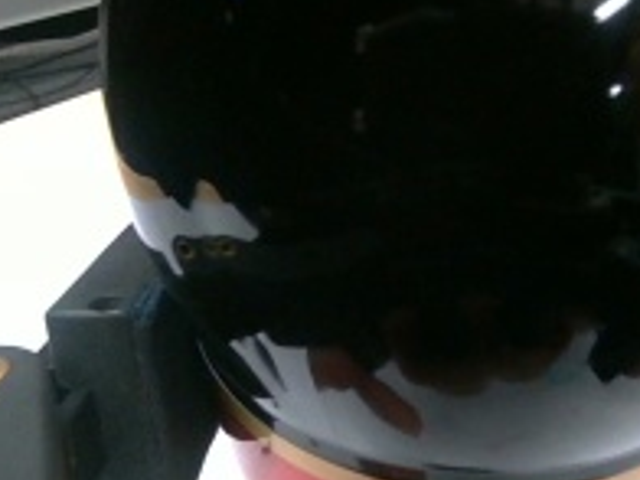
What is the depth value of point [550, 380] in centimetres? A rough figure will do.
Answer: 6 centimetres
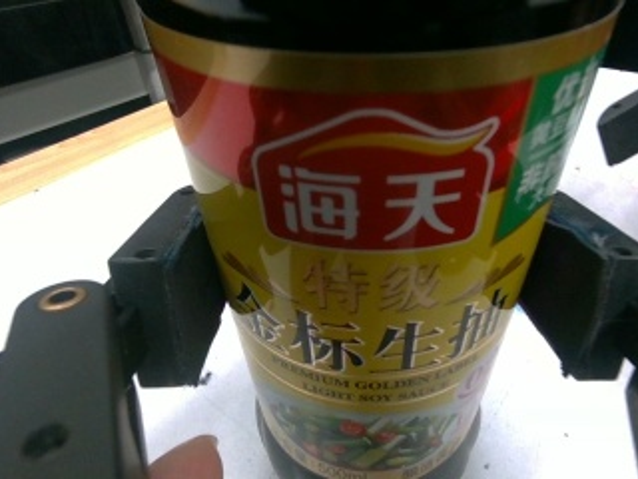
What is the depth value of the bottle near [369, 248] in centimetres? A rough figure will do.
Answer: 5 centimetres
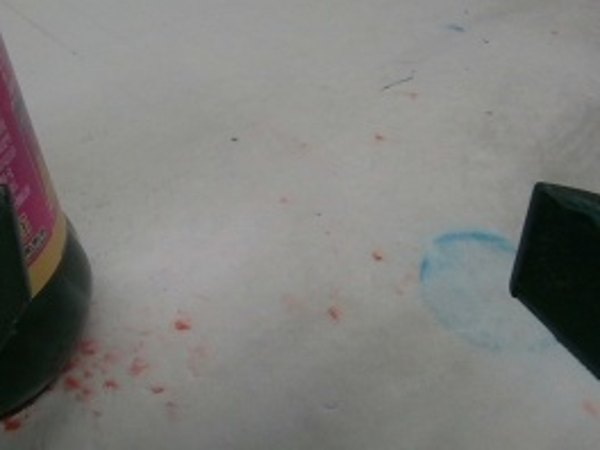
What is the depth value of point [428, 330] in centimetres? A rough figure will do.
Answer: 15 centimetres
